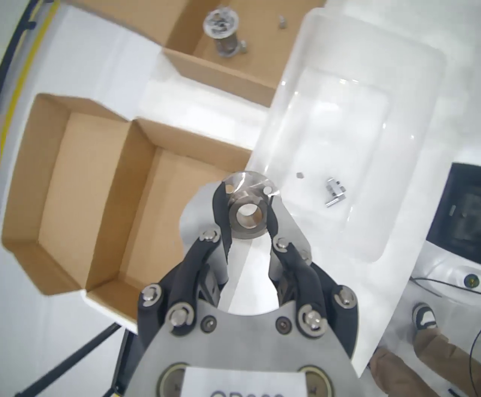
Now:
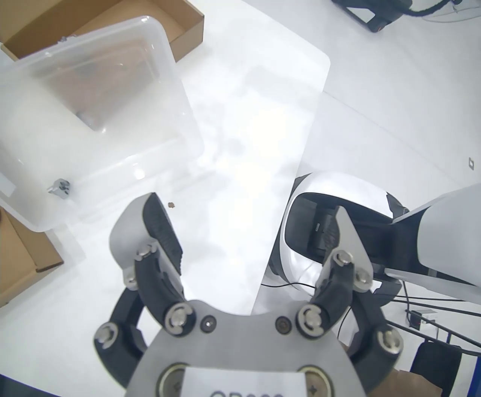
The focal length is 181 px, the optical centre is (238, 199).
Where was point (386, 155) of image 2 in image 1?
out of view
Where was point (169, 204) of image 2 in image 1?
[298, 172]
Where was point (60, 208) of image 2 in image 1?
[192, 180]
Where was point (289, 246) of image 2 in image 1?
hidden
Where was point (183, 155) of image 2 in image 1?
[311, 113]
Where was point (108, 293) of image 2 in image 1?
[238, 266]
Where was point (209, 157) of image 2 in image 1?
[344, 112]
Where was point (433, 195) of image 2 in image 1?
out of view
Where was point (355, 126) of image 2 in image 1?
out of view
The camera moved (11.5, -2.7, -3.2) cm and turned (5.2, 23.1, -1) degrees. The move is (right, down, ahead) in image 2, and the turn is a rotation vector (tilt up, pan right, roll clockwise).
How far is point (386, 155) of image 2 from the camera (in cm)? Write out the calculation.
Match in image 1: out of view, so can't triangulate
Depth: about 130.5 cm
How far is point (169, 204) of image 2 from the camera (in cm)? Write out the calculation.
Match in image 1: (298, 172)
Lens distortion: small
Without the rotation = (298, 172) rotated by (-5.2, -23.1, 1) degrees = (223, 190)
Disparity in x = 223 - 169 = 54 px
Pixels from centre = 223 - 238 = -15 px
Depth = (focal length * move right - pixels from centre * move ahead) / disparity = (181 * 11.5 - (-15) * (-3.2)) / 54 = (2081.5 - 48) / 54 = 2033.5 / 54 = 37.7 cm
